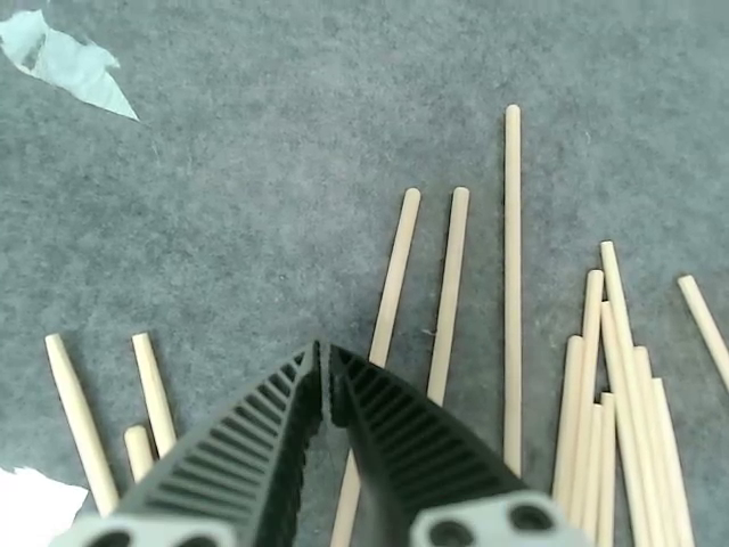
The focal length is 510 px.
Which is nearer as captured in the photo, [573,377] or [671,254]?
[573,377]

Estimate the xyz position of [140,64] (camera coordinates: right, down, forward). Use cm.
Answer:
(-7.4, -7.0, 17.1)

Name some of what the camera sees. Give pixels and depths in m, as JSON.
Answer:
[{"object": "white scrap", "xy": [29, 508], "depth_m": 0.143}]

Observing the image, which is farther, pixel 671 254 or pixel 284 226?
pixel 671 254

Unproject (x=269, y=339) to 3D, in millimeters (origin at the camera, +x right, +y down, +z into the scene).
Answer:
(-30, 21, 167)

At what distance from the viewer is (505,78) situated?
207 mm

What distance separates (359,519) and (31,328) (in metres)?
0.115

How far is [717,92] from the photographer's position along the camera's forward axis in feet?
0.766

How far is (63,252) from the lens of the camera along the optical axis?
0.156 metres

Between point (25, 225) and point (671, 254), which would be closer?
point (25, 225)

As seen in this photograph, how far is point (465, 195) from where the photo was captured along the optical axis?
0.192 meters

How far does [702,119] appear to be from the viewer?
0.228 meters

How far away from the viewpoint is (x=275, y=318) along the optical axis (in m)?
0.168

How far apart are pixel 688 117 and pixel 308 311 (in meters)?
0.189

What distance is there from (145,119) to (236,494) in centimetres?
13.3

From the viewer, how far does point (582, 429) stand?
184mm

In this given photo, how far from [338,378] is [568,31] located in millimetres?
188

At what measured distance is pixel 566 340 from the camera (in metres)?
0.193
